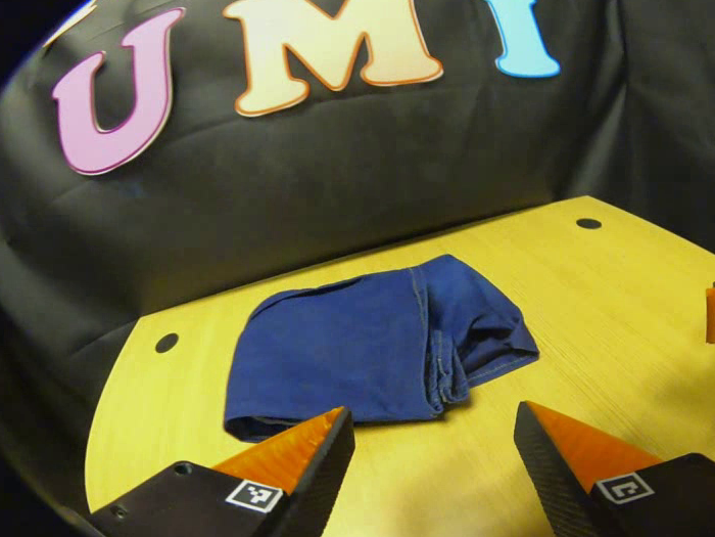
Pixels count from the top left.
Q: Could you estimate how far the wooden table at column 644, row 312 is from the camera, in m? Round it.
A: Approximately 0.28 m.
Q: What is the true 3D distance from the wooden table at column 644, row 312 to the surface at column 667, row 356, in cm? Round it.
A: Around 8 cm, point to point.
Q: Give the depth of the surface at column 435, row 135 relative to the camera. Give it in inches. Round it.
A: Approximately 20 in.
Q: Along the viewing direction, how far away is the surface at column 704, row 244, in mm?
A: That's 392 mm.
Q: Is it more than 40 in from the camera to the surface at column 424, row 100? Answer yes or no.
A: no
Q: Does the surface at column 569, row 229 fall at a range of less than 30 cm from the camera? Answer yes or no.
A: no
